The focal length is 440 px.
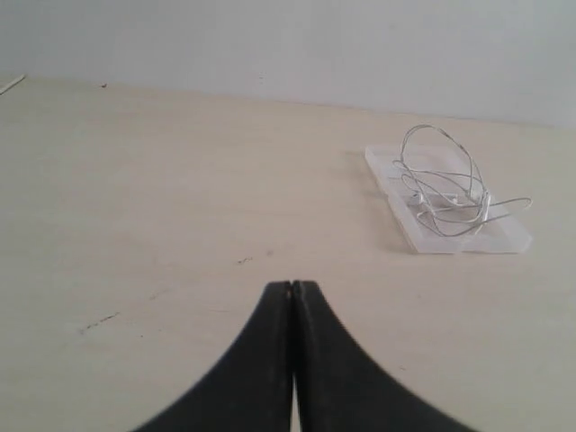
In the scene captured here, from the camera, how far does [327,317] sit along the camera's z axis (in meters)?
0.09

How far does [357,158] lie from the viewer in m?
0.55

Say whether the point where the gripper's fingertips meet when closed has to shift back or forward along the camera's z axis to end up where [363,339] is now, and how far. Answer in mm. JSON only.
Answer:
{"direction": "forward", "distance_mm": 205}

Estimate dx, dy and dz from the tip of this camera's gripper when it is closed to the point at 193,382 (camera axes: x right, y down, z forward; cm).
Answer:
(-6.1, 8.7, 16.5)

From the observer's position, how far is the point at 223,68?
64.1cm

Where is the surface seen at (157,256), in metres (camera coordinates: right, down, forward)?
(-0.108, 0.051, 0.374)

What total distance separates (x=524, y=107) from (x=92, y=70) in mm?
643

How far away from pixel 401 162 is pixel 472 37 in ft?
0.73

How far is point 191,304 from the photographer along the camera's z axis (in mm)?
336

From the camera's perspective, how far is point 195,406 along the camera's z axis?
64 millimetres

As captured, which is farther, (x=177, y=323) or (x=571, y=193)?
(x=571, y=193)

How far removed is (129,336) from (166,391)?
0.171ft

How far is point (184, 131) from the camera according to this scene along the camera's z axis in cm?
56.2

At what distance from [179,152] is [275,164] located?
0.372 feet

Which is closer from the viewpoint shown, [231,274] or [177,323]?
[177,323]

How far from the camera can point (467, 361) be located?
0.32 meters

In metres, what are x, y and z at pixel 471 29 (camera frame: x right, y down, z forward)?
(0.252, -0.227, 0.610)

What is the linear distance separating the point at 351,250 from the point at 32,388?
260 millimetres

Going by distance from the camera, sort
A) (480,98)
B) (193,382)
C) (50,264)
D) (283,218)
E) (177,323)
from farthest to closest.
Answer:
(480,98)
(283,218)
(50,264)
(177,323)
(193,382)

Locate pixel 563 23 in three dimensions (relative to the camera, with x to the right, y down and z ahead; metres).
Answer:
(0.374, -0.232, 0.603)

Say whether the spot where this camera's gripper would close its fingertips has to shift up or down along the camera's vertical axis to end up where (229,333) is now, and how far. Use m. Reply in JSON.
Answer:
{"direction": "down", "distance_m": 0.066}

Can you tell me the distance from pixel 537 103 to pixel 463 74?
0.13 m

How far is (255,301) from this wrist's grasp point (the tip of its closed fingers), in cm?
23.2

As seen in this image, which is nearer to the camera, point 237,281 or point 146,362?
point 146,362

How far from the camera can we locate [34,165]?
468mm

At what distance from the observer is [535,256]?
1.387 feet

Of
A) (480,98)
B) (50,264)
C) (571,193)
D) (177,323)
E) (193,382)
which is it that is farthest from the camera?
(480,98)
